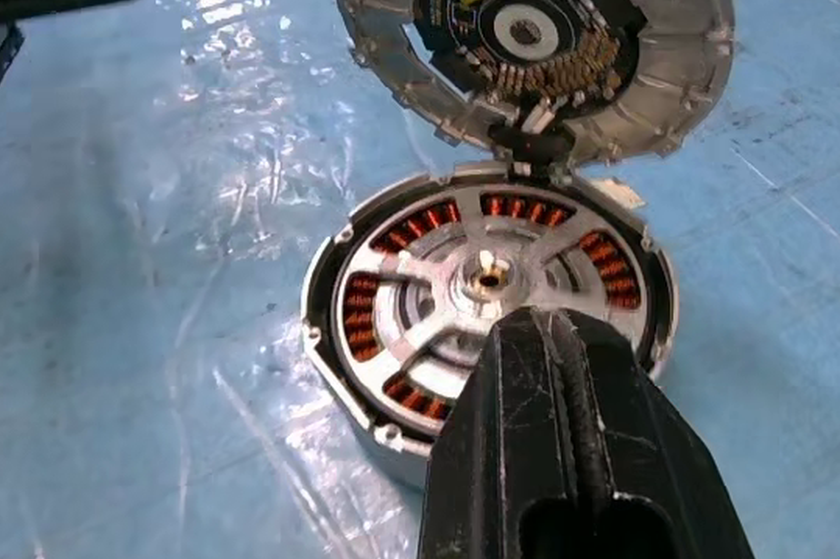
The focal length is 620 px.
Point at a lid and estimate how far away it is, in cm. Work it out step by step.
Position in the image: (550, 24)
Edges: (346, 27), (733, 27)
Span in pixels = 733 - 346 = 387 px
True span: about 8.4 cm
Distance = focal length * true span / span in pixels = 620 * 8.4 / 387 = 13.5 cm
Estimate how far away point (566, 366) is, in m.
0.081
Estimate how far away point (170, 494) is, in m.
0.167
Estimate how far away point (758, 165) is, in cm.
22.6
